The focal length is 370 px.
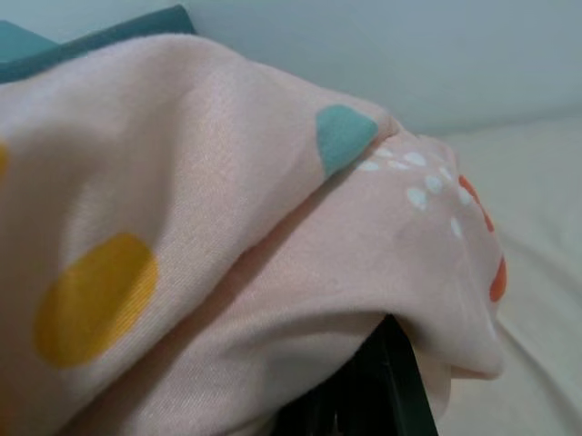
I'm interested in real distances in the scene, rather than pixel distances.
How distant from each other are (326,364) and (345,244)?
2.2 centimetres

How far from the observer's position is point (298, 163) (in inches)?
2.71

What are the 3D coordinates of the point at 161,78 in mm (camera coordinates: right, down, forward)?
(-21, -22, 61)

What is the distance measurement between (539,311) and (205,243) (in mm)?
469

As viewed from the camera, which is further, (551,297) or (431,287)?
(551,297)

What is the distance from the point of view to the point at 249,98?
6.5cm

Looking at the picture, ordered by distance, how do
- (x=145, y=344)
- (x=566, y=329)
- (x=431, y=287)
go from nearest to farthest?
(x=145, y=344), (x=431, y=287), (x=566, y=329)

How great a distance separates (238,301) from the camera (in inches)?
2.41

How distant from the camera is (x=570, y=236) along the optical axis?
1.538 feet

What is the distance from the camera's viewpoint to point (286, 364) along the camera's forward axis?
0.204ft

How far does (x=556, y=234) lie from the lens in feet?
1.57

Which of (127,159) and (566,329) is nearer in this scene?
(127,159)

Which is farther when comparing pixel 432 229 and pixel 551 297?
pixel 551 297

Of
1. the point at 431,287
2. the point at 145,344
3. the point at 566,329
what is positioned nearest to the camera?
the point at 145,344

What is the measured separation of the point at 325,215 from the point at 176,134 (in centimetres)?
3.2

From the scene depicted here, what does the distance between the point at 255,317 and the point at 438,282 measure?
0.05 m

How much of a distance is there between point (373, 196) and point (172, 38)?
5.0 cm

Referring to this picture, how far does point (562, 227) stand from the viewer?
1.590ft

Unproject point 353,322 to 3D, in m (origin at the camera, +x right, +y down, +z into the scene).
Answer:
(0.012, 0.020, 0.066)

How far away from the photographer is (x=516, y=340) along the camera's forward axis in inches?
15.43

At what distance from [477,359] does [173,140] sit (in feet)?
0.29

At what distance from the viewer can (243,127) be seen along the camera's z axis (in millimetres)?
62

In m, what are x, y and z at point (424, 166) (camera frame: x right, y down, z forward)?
(0.037, -0.012, 0.100)
